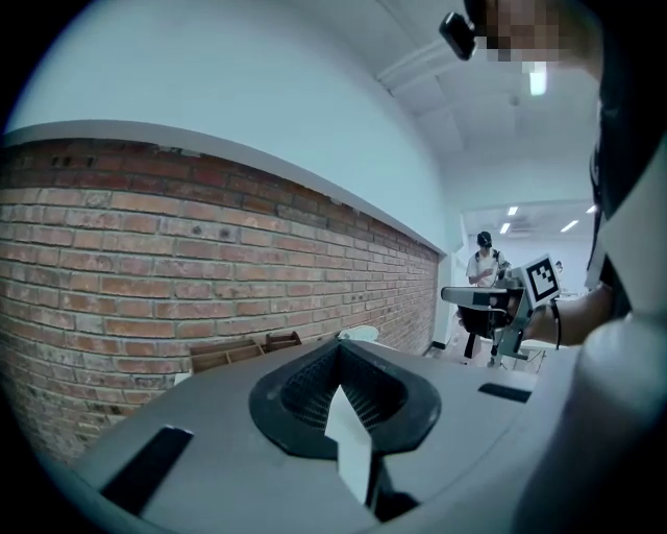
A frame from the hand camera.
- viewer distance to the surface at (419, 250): 1483 mm
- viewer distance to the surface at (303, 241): 614 mm
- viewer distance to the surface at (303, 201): 609 mm
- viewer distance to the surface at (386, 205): 780 mm
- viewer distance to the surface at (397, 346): 1190 mm
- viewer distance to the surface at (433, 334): 1997 mm
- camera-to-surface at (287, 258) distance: 567 mm
